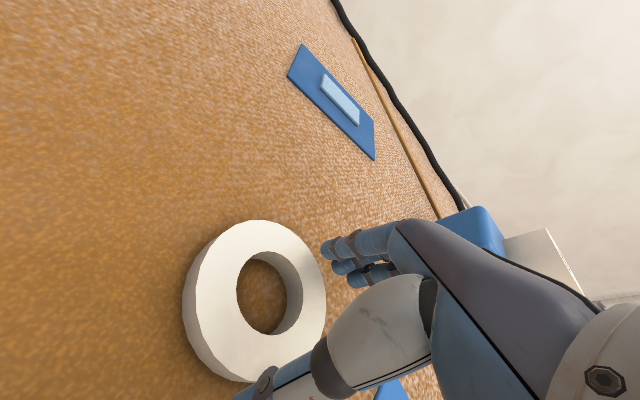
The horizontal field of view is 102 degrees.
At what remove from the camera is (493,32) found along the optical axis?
6.376 ft

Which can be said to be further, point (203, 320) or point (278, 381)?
point (203, 320)

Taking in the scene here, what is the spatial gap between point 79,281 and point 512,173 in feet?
9.370

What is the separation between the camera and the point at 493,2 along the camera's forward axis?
1.872 metres

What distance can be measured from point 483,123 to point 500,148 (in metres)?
0.268

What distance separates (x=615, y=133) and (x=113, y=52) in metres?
2.928

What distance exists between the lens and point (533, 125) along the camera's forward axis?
2.096 meters

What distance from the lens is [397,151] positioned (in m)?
0.494

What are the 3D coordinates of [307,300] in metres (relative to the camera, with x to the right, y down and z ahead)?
(-0.008, 0.066, 0.170)

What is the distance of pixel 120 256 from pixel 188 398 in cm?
7.3

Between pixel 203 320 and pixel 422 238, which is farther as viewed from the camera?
pixel 203 320

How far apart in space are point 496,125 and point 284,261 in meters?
2.609

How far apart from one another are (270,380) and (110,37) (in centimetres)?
22.0

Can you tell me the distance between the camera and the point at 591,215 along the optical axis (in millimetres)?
2212

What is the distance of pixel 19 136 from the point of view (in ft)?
0.382

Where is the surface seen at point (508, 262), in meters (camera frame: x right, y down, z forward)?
(0.055, 0.018, 0.076)

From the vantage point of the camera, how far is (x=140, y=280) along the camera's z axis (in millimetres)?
125

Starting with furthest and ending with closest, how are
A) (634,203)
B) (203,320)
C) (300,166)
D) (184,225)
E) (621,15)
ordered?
(634,203) > (621,15) > (300,166) > (184,225) > (203,320)

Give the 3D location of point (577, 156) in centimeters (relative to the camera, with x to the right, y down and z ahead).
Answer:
(204.4, -34.5, 207.3)

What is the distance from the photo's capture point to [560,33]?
5.930ft

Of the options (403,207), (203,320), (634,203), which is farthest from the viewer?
(634,203)

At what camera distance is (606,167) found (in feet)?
6.664

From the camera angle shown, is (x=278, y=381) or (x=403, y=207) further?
(x=403, y=207)
